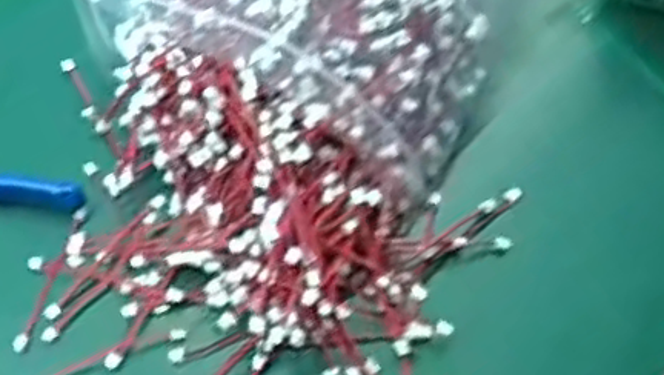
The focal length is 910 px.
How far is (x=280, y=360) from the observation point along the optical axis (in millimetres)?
301

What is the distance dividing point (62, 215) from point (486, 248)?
154mm

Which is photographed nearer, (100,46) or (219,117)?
(219,117)

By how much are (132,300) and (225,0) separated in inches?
4.39

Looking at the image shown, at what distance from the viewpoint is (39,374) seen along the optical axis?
0.980ft

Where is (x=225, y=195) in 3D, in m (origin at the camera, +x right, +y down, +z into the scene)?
(-0.038, 0.003, 0.319)

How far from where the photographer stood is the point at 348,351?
30.1 centimetres

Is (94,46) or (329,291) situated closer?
(329,291)

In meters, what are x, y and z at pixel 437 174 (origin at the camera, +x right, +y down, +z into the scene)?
(0.037, -0.005, 0.337)

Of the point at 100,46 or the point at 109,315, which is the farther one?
the point at 100,46

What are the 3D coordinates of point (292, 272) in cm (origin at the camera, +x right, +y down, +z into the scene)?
(-1.3, 2.7, 29.1)

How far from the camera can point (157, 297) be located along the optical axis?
309 millimetres

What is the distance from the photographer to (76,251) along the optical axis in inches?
12.62

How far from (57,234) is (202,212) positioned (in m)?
0.057

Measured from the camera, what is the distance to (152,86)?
0.323 metres

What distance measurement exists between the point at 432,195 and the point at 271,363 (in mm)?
86

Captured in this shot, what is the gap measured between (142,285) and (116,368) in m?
0.030

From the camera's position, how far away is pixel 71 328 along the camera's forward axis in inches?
12.02

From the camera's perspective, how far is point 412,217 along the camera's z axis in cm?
33.0

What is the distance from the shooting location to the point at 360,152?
311 mm

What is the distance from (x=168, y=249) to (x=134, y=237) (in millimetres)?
13
